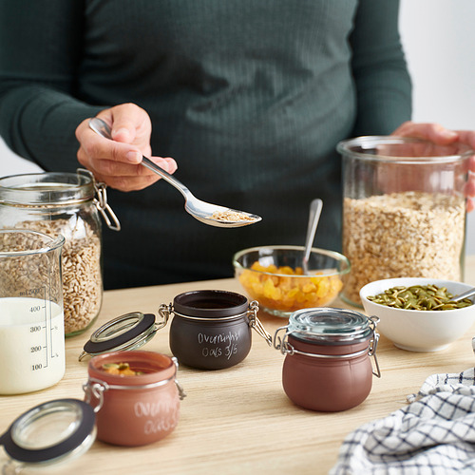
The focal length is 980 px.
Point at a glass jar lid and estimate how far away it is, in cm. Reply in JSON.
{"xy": [331, 325], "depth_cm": 82.3}
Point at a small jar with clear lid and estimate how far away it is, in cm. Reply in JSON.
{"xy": [328, 358], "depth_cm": 81.0}
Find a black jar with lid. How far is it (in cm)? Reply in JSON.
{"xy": [191, 330], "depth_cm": 88.2}
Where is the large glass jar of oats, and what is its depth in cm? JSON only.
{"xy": [402, 210], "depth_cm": 105.0}
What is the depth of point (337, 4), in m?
1.193
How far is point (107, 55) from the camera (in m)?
1.188
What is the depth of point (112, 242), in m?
1.256
